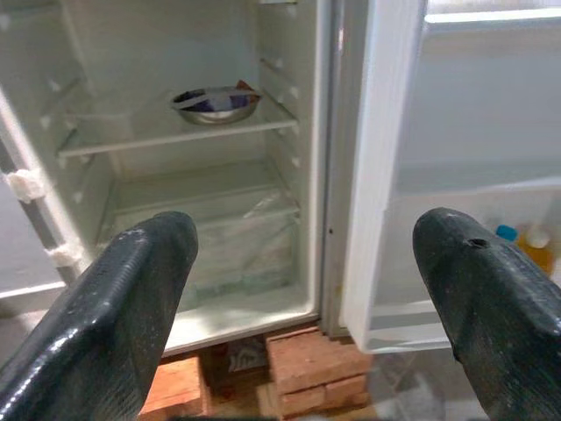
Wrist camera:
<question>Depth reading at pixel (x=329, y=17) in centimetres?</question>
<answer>Roughly 43.7 centimeters.</answer>
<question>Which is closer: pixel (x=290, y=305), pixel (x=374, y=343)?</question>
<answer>Should be pixel (x=374, y=343).</answer>
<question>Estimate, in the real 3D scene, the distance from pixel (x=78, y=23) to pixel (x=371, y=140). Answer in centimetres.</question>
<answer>About 58.7 centimeters, straight-line.</answer>
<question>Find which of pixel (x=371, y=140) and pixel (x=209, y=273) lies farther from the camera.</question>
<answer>Pixel (x=209, y=273) is farther.</answer>
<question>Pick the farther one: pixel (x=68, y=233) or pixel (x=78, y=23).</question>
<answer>Pixel (x=78, y=23) is further.</answer>
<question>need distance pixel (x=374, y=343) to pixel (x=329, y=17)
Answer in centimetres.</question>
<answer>Close to 52.2 centimeters.</answer>
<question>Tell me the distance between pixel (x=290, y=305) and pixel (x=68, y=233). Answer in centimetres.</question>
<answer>~45.6 centimeters</answer>
